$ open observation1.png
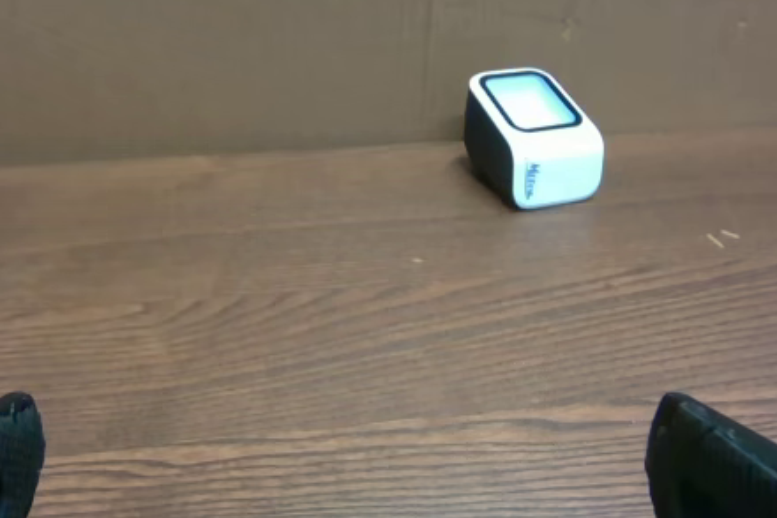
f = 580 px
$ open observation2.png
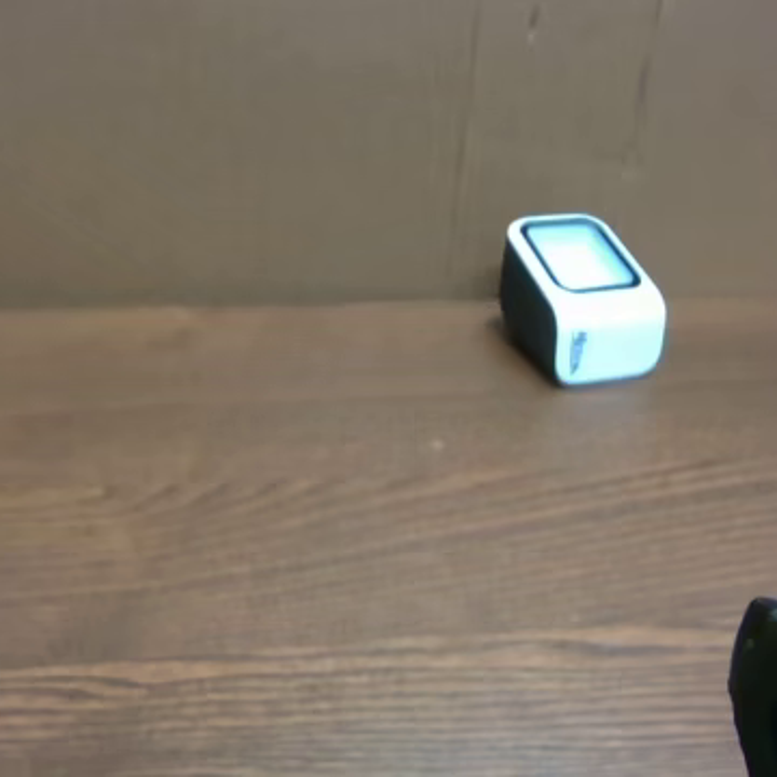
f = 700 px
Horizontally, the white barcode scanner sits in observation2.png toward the right.
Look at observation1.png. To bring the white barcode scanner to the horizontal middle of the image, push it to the left.
